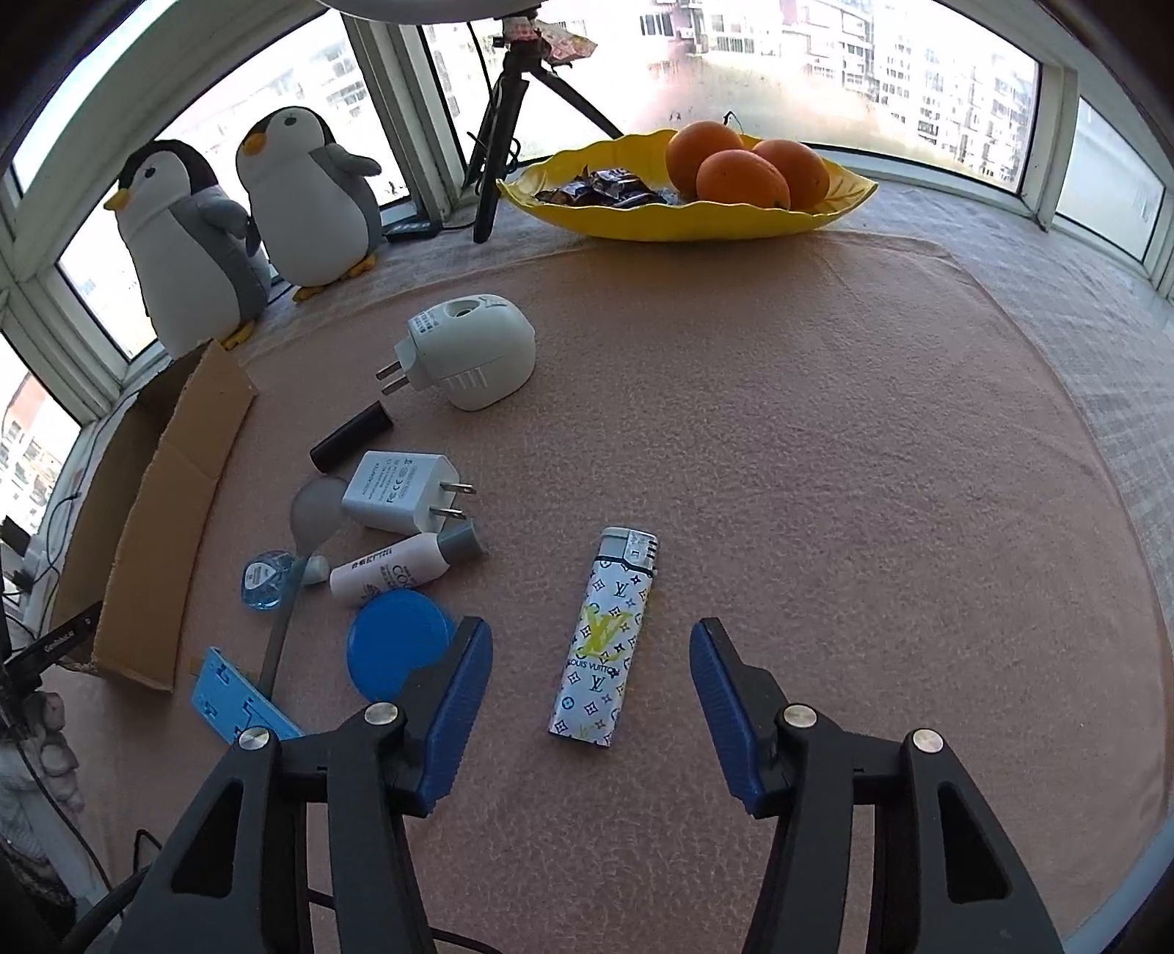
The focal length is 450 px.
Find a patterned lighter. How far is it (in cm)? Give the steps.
Location: (606, 635)
Endpoints: (575, 627), (636, 643)
Span in the image = √((636 − 575)² + (643 − 627)²) = 63 px
Physical span ≈ 2.3 cm
Depth = focal length × physical span / span in the image = 450 × 2.3 / 63 = 16.4 cm
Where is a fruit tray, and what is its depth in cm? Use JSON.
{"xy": [690, 210], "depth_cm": 22.8}
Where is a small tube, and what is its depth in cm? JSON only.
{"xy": [400, 569], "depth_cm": 17.4}
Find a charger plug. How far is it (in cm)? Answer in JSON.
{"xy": [404, 490], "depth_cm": 18.7}
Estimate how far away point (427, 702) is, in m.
0.08
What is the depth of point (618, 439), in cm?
21.0
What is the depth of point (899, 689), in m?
0.13
